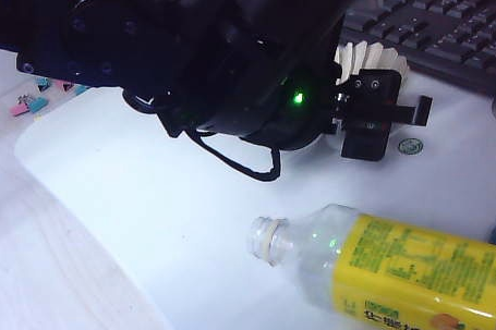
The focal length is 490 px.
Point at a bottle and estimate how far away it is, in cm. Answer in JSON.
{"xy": [435, 288], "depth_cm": 25.5}
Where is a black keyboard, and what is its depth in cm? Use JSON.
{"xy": [464, 29], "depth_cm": 43.5}
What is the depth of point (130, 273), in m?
0.40
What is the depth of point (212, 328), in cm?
34.3
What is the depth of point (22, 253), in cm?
52.9
